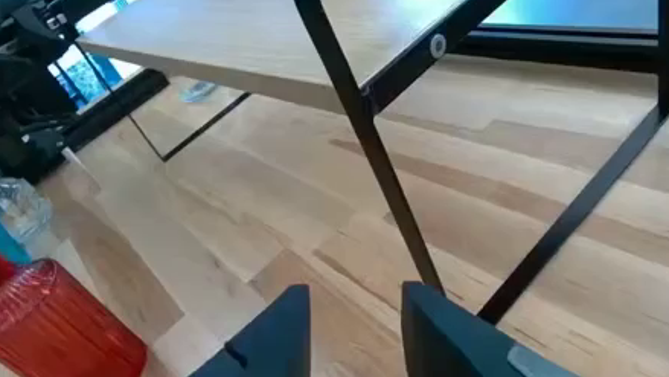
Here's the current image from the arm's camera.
fingertips to the ribbed red vase at pixel (44, 327) = Left by 0.155 meters, then down by 0.095 meters, then forward by 0.136 meters
